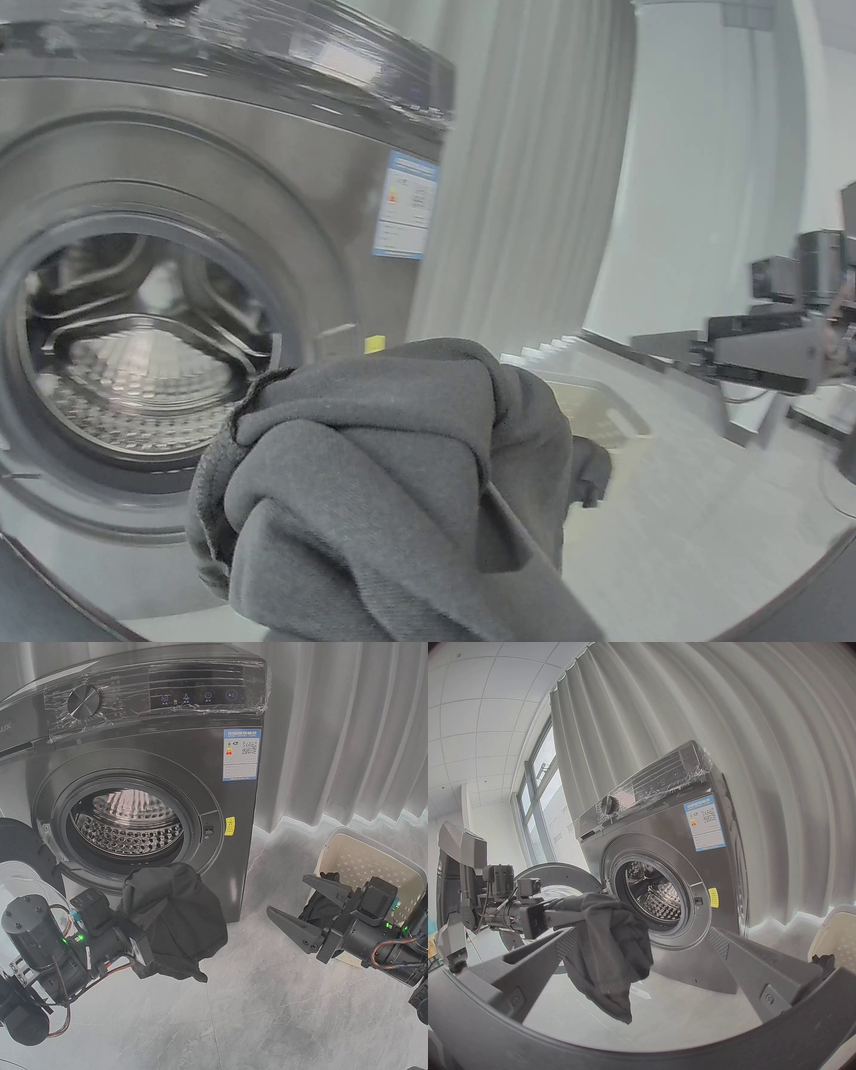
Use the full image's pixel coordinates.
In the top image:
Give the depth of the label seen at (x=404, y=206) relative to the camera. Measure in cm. ~32.5 centimeters.
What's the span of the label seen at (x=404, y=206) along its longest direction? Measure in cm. ~11.2 centimeters.
